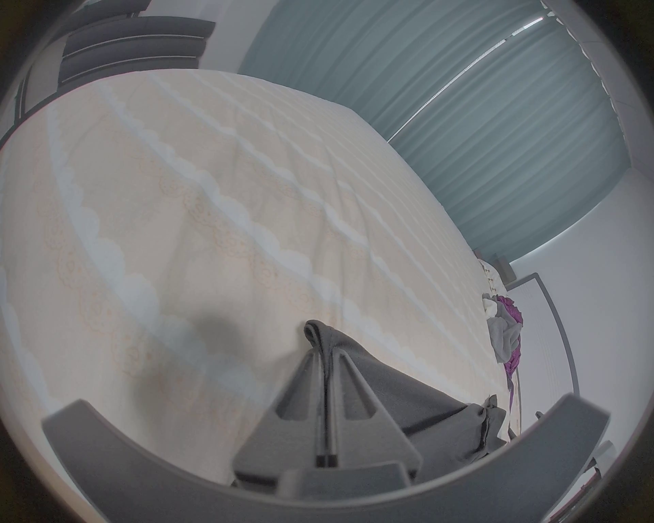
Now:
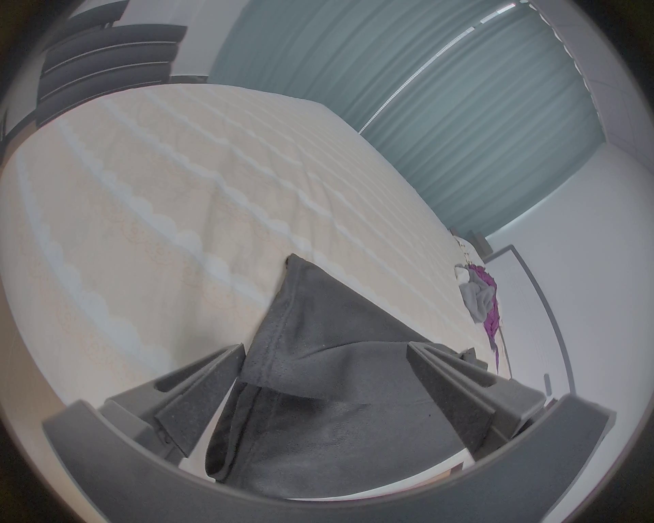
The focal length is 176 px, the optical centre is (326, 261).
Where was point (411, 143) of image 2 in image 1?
[441, 157]
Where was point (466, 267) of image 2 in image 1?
[494, 298]
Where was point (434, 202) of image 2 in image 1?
[460, 221]
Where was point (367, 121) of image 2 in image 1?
[396, 130]
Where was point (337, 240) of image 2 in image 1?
[374, 281]
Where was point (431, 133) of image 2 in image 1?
[463, 148]
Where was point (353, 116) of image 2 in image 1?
[382, 124]
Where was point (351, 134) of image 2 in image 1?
[382, 143]
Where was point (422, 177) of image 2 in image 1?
[449, 194]
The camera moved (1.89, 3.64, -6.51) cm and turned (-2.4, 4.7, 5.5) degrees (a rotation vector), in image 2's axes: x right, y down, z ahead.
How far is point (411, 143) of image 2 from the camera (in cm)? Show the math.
In image 1: (441, 157)
Lens distortion: too large to triangulate
Depth by eye ≈ 113.9 cm
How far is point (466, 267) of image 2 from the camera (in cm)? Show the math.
In image 1: (494, 298)
Lens distortion: too large to triangulate
Depth by eye ≈ 68.6 cm
